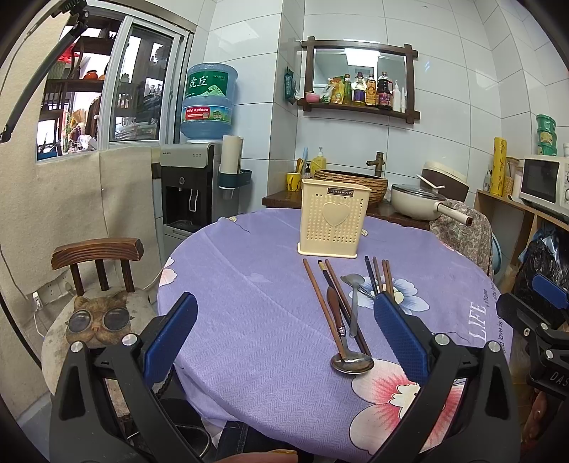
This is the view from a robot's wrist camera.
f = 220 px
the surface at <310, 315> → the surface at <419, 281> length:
243mm
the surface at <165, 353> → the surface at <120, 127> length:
1145mm
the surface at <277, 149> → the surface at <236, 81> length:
454mm
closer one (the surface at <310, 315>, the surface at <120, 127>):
the surface at <310, 315>
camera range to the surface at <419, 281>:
362mm
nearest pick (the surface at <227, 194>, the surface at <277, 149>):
the surface at <227, 194>
